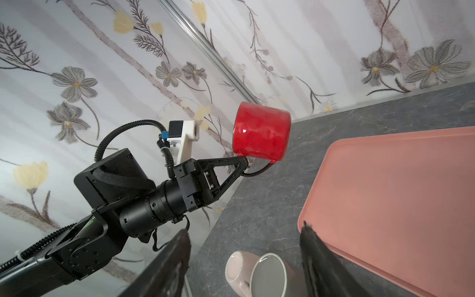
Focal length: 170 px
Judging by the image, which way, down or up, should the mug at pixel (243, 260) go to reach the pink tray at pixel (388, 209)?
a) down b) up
b) up
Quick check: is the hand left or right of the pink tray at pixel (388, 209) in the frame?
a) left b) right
a) left
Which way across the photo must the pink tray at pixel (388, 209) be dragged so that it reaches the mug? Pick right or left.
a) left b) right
a) left
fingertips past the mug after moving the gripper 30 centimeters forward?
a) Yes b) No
a) Yes
